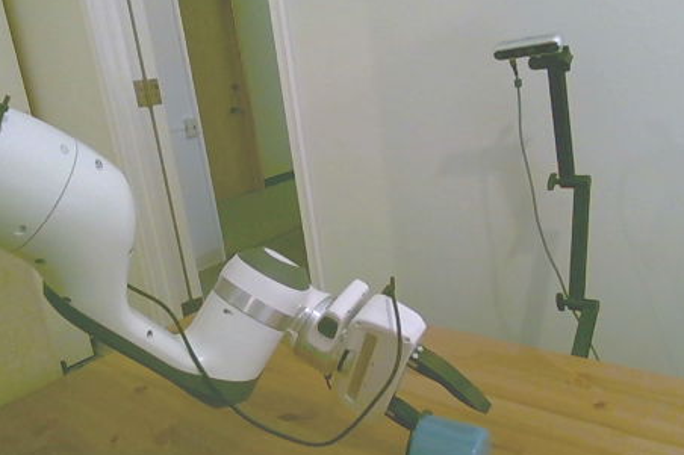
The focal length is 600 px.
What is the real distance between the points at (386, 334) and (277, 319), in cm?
11.9
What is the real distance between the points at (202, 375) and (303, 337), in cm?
13.2
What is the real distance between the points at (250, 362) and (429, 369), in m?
0.193
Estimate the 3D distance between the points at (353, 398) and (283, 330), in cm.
16.3
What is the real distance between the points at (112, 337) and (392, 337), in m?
0.283
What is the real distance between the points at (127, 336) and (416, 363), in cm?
30.3
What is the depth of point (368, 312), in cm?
64.6
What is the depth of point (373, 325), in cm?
64.2
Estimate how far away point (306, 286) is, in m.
0.673
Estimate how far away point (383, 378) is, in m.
0.690
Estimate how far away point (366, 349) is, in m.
0.684
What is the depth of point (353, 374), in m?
0.724
